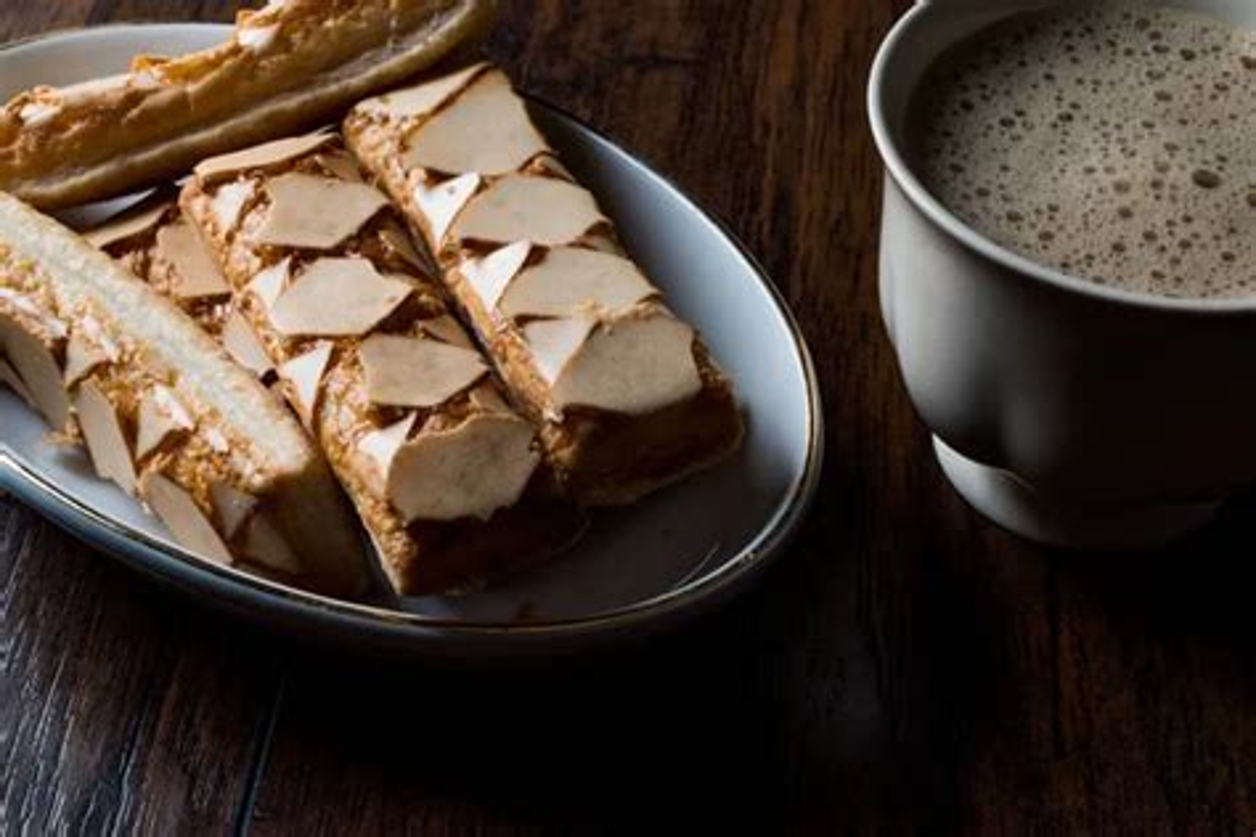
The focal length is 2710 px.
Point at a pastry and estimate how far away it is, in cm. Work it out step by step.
Pixel: (377, 364)
Edge pixels: (245, 152), (510, 565)
Apparent size = sqrt((510 - 245)**2 + (565 - 152)**2) = 491 px
True size ~ 8.8 cm
Depth = focal length * true size / apparent size = 2710 * 8.8 / 491 = 48.6 cm
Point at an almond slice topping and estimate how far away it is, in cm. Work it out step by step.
Pixel: (528, 213)
Edge pixels: (457, 221), (600, 210)
Apparent size = sqrt((600 - 457)**2 + (221 - 210)**2) = 143 px
True size ~ 2.7 cm
Depth = focal length * true size / apparent size = 2710 * 2.7 / 143 = 51.2 cm
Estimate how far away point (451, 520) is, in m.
0.470
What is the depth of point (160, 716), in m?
0.473
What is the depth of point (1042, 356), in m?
0.457
